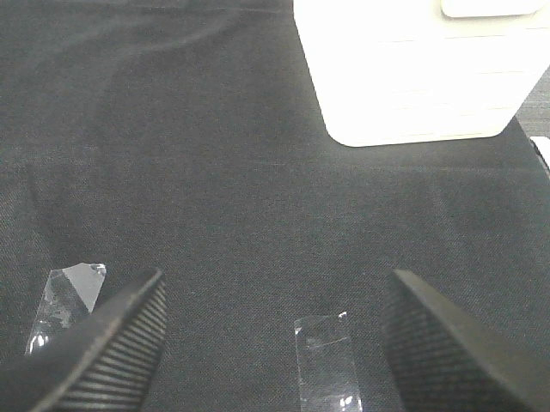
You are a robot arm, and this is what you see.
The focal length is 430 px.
distance camera to the white box located at (412, 77): 41 cm
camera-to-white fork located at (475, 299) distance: No white fork in view
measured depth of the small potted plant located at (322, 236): No small potted plant in view
the point at (441, 205) z distance from camera: 46 cm
